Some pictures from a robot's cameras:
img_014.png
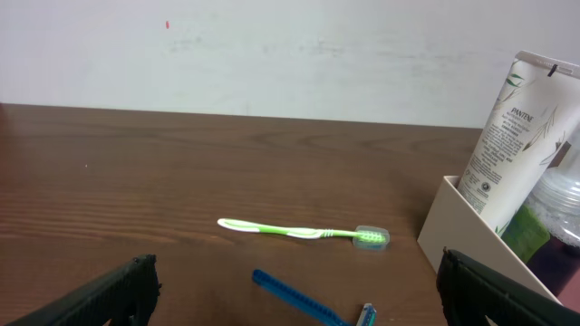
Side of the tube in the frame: right.
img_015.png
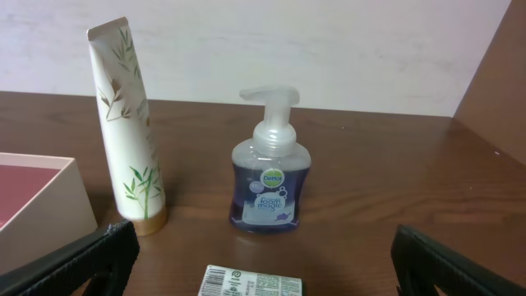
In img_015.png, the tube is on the left.
